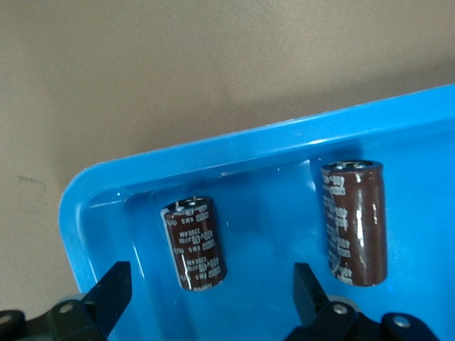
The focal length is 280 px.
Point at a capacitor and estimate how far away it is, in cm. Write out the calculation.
Position in the image: (195, 244)
Edges: (172, 248), (219, 239)
Apparent size = √((219 - 172)² + (248 - 239)²) = 48 px
Real size ≈ 2.6 cm
Depth = focal length × real size / apparent size = 280 × 2.6 / 48 = 15.2 cm
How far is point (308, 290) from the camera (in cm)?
12.1
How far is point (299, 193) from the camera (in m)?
0.162
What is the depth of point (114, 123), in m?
0.170
